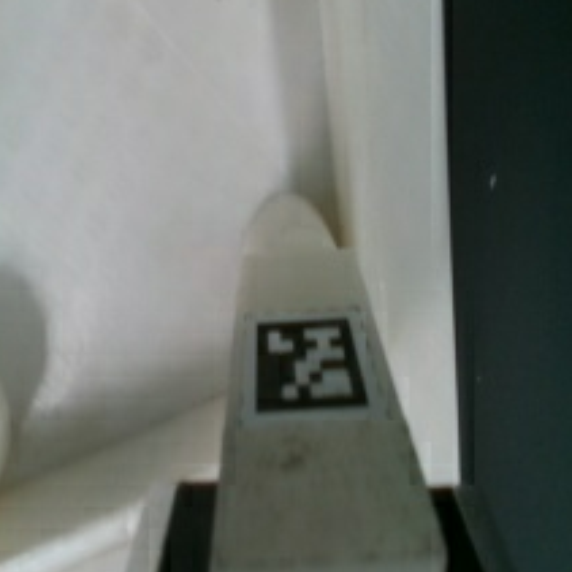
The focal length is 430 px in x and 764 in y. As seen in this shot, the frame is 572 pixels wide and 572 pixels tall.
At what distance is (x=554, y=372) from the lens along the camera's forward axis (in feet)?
0.56

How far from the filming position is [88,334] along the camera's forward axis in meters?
0.15

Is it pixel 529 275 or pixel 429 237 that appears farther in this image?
pixel 529 275

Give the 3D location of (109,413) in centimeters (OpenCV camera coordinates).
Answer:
(-6.3, 2.6, 15.3)

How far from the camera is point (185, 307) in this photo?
0.15 m

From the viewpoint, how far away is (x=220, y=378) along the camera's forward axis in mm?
155

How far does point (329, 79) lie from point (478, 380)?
90mm

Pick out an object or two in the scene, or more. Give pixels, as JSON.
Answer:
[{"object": "leg", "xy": [307, 394]}]

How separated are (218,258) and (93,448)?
61 millimetres

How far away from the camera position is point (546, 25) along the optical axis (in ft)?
0.47

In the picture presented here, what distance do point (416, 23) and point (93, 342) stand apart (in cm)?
11.7

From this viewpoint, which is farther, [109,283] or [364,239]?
[109,283]

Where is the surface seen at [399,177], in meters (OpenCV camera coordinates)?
(0.031, -0.017, 0.119)

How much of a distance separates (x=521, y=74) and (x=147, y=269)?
5.20 inches

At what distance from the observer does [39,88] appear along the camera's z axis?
0.13m

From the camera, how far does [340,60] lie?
4.46 inches

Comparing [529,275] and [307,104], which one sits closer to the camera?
[307,104]

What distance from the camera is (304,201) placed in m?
0.14
